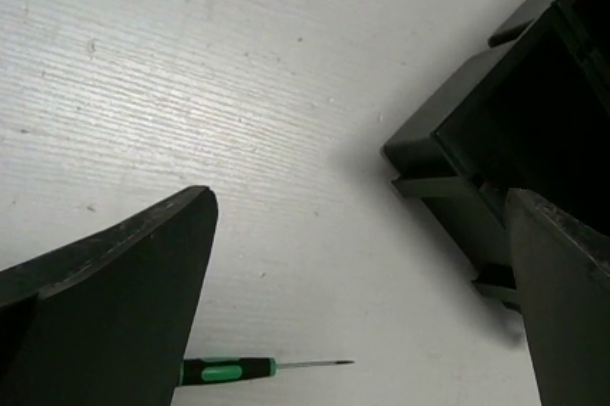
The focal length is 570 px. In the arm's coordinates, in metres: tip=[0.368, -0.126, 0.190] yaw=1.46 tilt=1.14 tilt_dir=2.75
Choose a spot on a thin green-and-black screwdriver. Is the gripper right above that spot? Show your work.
Thin green-and-black screwdriver: pixel (238, 369)
Going straight down, the gripper lands at: (201, 222)
Gap right in the image ≈ 0.021 m
Gap up in the image ≈ -0.075 m
Image right, in the arm's axes = (cos(yaw), sin(yaw)) = (cos(1.46), sin(1.46)) = (0.111, 0.994)
Image up, in the arm's axes = (-sin(yaw), cos(yaw)) = (-0.994, 0.111)
Move = gap right × image right + gap up × image up = 0.021 × (0.111, 0.994) + (-0.075) × (-0.994, 0.111) = (0.077, 0.013) m
Target = tip + move = (0.368, -0.126) + (0.077, 0.013) = (0.445, -0.113) m
Length of the move = √(0.077² + 0.013²) = 0.078 m
Lined up (within 0.02 m)? 0.078 ≥ 0.02, so no
